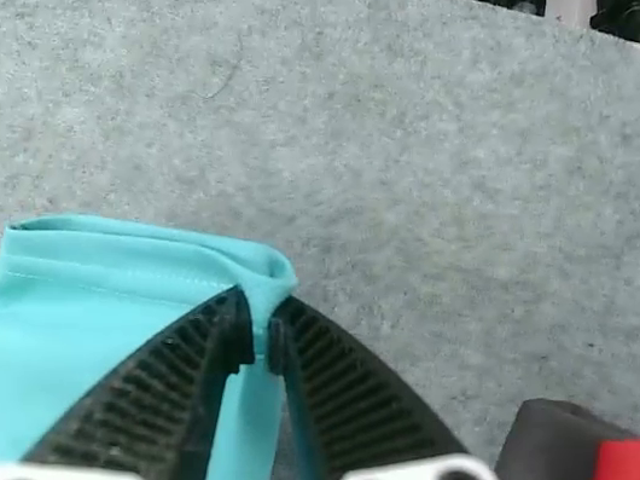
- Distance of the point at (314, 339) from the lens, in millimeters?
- 115 mm
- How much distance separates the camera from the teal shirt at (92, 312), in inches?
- 7.5 in
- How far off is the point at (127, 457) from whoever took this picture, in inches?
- 3.2 in
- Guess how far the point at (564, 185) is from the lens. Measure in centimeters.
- 26.5 cm
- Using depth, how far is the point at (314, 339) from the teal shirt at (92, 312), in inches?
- 4.3 in
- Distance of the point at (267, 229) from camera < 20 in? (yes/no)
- Yes
